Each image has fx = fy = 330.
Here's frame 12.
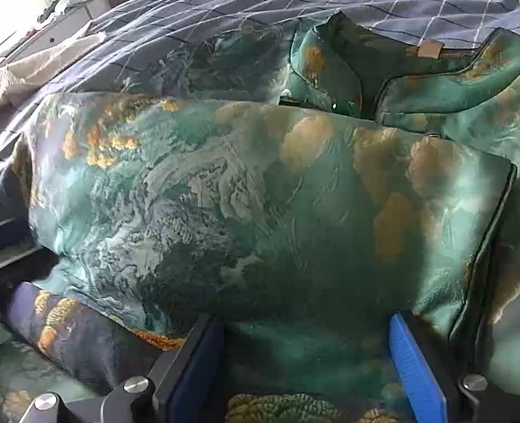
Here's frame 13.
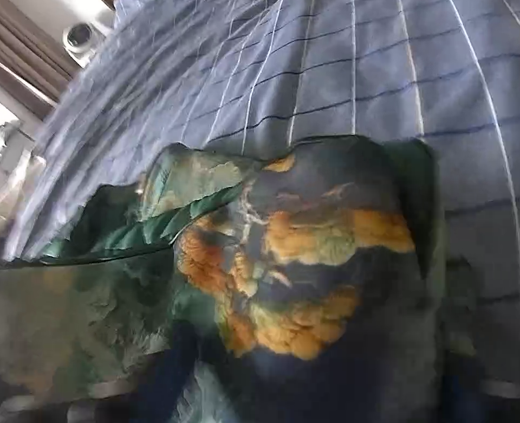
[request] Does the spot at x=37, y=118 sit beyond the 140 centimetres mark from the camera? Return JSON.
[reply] {"answer": true}
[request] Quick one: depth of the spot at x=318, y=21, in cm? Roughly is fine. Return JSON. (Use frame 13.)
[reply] {"answer_cm": 31}
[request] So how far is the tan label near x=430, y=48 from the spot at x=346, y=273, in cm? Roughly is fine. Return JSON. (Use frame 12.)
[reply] {"answer_cm": 18}
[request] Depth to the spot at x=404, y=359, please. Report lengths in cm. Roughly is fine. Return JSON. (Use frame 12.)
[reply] {"answer_cm": 8}
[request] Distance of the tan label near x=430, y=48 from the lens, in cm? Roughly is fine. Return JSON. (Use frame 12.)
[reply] {"answer_cm": 19}
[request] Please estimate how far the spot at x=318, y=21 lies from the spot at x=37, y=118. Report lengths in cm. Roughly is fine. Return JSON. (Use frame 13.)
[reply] {"answer_cm": 241}
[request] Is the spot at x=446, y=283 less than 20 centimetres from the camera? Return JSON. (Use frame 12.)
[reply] {"answer": true}
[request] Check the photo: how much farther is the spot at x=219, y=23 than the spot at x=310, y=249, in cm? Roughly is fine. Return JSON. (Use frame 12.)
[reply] {"answer_cm": 23}
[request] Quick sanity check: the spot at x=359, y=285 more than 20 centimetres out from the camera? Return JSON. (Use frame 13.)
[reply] {"answer": false}
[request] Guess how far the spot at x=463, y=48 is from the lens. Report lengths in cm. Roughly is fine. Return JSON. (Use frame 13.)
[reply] {"answer_cm": 19}
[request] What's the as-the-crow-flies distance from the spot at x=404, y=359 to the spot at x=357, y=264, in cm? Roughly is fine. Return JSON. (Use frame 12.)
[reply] {"answer_cm": 4}
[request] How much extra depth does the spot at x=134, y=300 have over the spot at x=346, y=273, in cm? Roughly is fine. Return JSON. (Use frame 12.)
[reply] {"answer_cm": 2}
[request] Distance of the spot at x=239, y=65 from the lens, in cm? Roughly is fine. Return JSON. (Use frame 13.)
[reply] {"answer_cm": 35}
